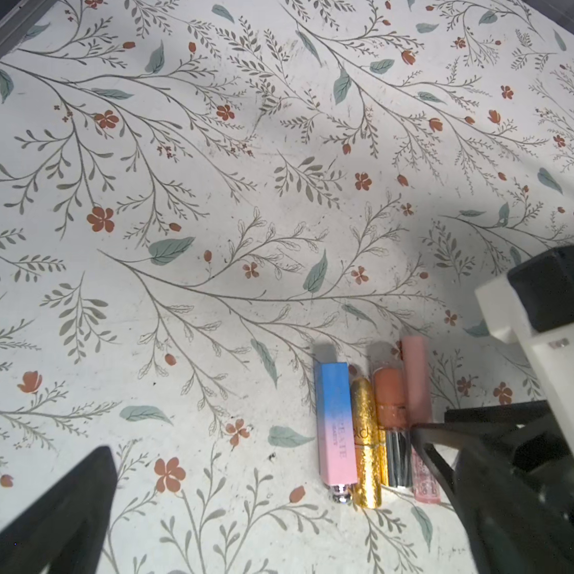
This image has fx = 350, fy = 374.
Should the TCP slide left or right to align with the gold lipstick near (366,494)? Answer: right
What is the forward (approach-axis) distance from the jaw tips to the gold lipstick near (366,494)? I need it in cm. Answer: 7.4 cm
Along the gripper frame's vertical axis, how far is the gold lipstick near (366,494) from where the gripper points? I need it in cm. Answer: 13.5 cm down
